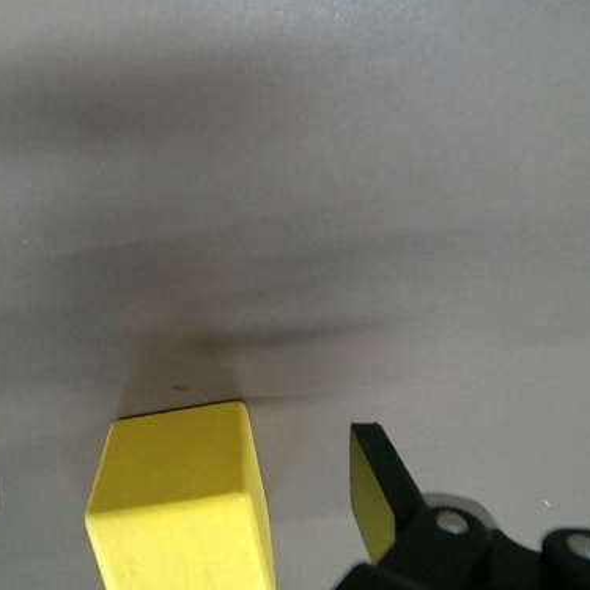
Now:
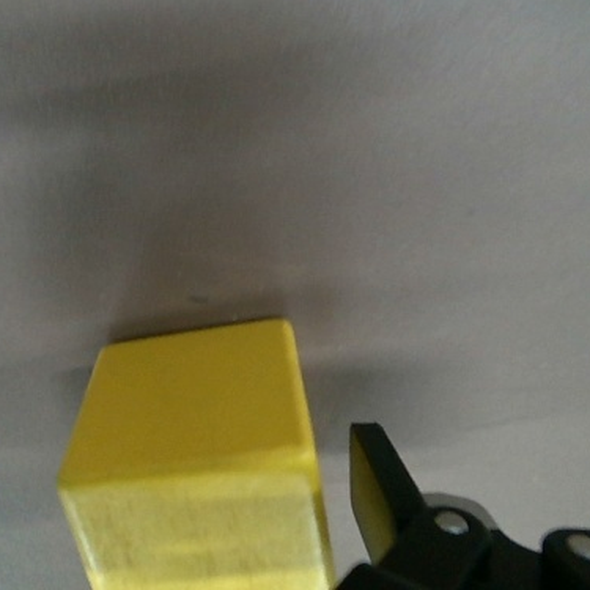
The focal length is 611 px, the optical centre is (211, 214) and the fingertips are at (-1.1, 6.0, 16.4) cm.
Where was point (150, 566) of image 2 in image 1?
[146, 575]
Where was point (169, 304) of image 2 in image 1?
[159, 392]
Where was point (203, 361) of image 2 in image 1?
[184, 432]
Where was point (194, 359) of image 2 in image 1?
[177, 431]
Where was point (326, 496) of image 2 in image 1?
[270, 530]
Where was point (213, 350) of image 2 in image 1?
[191, 424]
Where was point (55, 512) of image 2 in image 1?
[83, 542]
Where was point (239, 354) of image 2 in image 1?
[209, 428]
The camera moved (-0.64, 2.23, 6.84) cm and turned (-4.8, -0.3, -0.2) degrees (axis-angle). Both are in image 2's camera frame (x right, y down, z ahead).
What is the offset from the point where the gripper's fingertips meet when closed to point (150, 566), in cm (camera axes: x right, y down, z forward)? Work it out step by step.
Match in image 1: (146, 575)
Lens distortion: small
With the camera's turn undone = (146, 575) rotated by (4.8, 0.3, 0.2) degrees = (151, 509)
Disparity in y = 509 − 566 = -57 px
Pixels from centre = 509 − 214 = 295 px
Depth = (focal length × move down − pixels from centre × move ahead) / disparity = (611 × 2.23 − 295 × 6.84) / (-57) = (1362.53 − 2017.8) / (-57) = -655.27 / (-57) = 11.5 cm
Right of the camera = (x − centre x) × depth / focal length = (150 − 211) × 11.5 / 611 = -1.1 cm
Down from the camera = (y − centre y) × depth / focal length = (566 − 214) × 11.5 / 611 = 6.6 cm
From the fingertips = (right, down, depth) − fingertips = (-1.1, 6.6, 11.5) − (-1.1, 6.0, 16.4) = (0.0, 0.6, -4.9) cm
Would the fingertips close on that exact spot? maybe
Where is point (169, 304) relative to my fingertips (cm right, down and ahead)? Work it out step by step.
Match in image 1: (159, 392)
Lens distortion: small
With the camera's turn undone = (159, 392) rotated by (4.8, 0.3, 0.2) degrees = (163, 337)
Disparity in y = 337 − 304 = 33 px
Pixels from centre = 337 − 214 = 123 px
Depth = (focal length × move down − pixels from centre × move ahead) / disparity = (611 × 2.23 − 123 × 6.84) / 33 = (1362.53 − 841.32) / 33 = 521.21 / 33 = 15.8 cm
Right of the camera = (x − centre x) × depth / focal length = (169 − 211) × 15.8 / 611 = -1.1 cm
Down from the camera = (y − centre y) × depth / focal length = (304 − 214) × 15.8 / 611 = 2.3 cm
From the fingertips = (right, down, depth) − fingertips = (-1.1, 2.3, 15.8) − (-1.1, 6.0, 16.4) = (0.0, -3.7, -0.6) cm
Would the fingertips close on that exact spot? no
